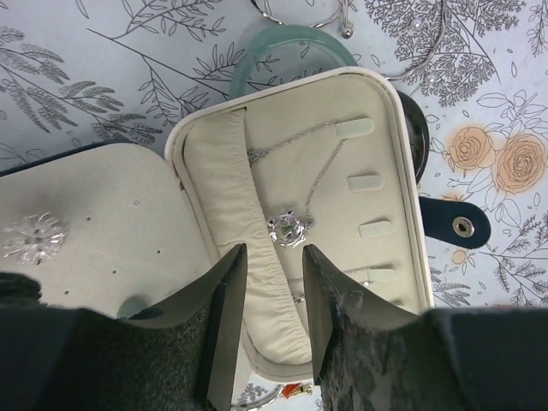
[request] The sparkly flower at pixel (38,240) sideways from the fingers: how far, in m? Roughly is fine. Answer in a sentence.
[reply] Compared with the fingertips, the sparkly flower at pixel (38,240) sits off to the side by 0.09 m to the left.
[request] I want to know the distance between the gripper fingertips and the cream-lined case at pixel (248,157). Answer in m. Roughly is fine. Answer in a sentence.
[reply] The separation between the fingertips and the cream-lined case at pixel (248,157) measures 0.05 m.
